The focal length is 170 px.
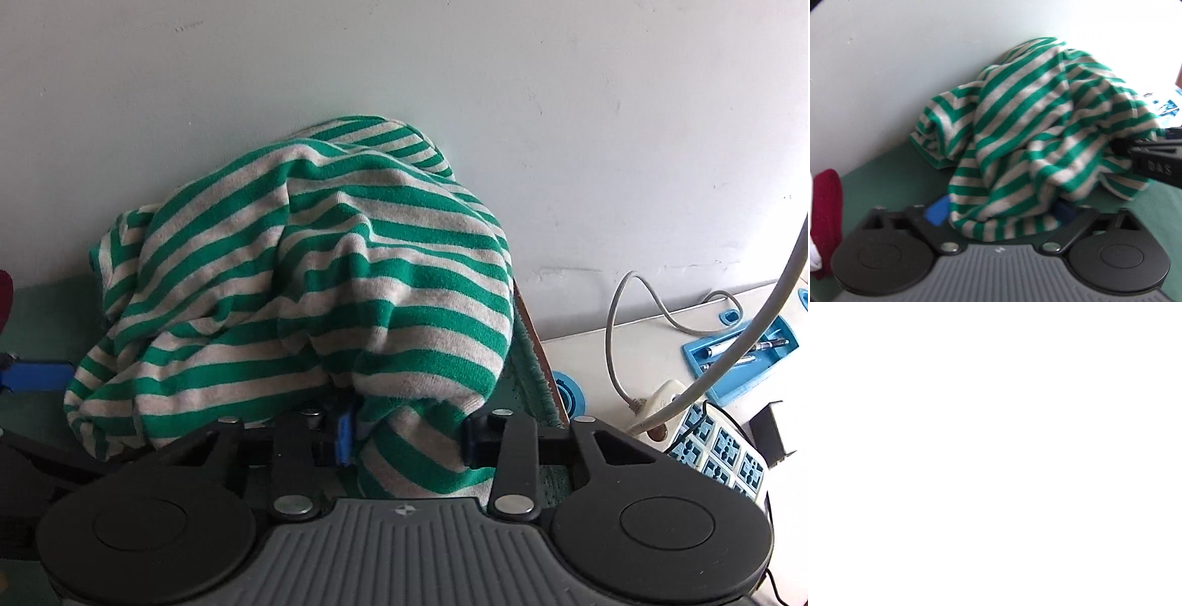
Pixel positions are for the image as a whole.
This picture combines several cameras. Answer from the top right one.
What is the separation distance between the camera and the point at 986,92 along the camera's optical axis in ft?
0.50

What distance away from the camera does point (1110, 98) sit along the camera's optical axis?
13.3cm

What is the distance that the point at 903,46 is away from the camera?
147 millimetres

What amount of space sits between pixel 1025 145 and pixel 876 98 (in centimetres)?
19.8

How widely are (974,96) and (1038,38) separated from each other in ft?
0.44

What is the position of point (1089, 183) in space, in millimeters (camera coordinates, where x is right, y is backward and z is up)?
(74, -129, -25)

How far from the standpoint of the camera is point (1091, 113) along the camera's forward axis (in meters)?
0.14

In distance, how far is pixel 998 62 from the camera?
8.34 inches

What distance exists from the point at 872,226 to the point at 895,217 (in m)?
0.02

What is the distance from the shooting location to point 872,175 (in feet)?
0.65

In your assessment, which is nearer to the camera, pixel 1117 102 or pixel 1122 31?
pixel 1117 102

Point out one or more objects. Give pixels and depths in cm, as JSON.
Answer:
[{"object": "green mat", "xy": [887, 176], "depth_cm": 19.5}, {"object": "green-and-white striped shirt", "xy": [1026, 130], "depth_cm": 14.4}]

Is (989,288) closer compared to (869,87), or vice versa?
(989,288)

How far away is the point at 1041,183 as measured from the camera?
0.409 ft

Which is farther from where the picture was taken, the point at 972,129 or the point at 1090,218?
the point at 972,129

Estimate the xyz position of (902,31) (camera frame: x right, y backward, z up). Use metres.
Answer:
(-0.111, -0.132, 0.136)

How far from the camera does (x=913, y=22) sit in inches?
5.13

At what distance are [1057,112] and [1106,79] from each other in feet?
0.22
